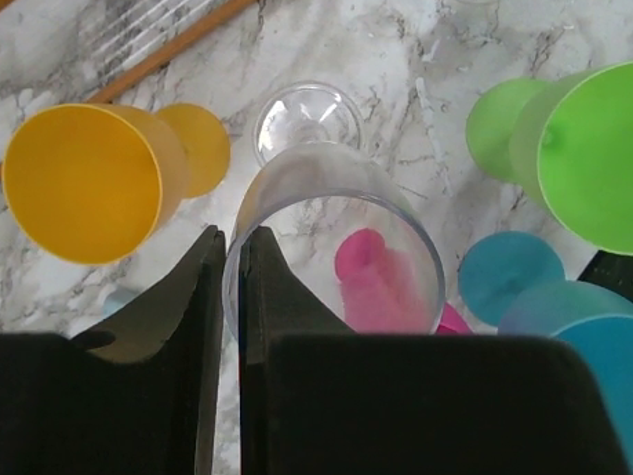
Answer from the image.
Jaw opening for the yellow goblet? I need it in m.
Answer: 0.077
